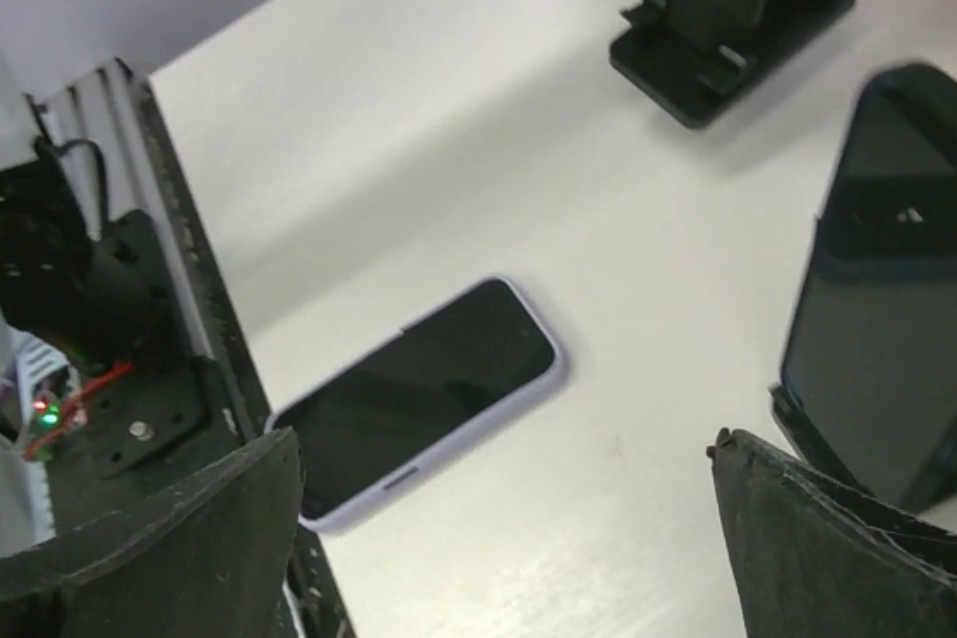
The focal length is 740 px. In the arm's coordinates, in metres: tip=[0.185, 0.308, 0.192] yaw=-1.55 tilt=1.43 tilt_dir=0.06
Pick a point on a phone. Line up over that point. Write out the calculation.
Phone: at (424, 397)
Going straight down, the gripper lands at: (633, 624)
Error right in the picture: about -0.092 m
Error up in the picture: about 0.110 m
Picture right, in the arm's axes = (cos(yaw), sin(yaw)) = (cos(-1.55), sin(-1.55)) = (0.021, -1.000)
Picture up, in the arm's axes = (-sin(yaw), cos(yaw)) = (1.000, 0.021)
Move = error right * picture right + error up * picture up = -0.092 * (0.021, -1.000) + 0.110 * (1.000, 0.021) = (0.108, 0.094) m
Target = tip + move = (0.185, 0.308) + (0.108, 0.094) = (0.293, 0.402) m
Length of the move = sqrt(0.108^2 + 0.094^2) = 0.143 m
Lined up before the move (within 0.02 m)? 0.143 >= 0.02, so no
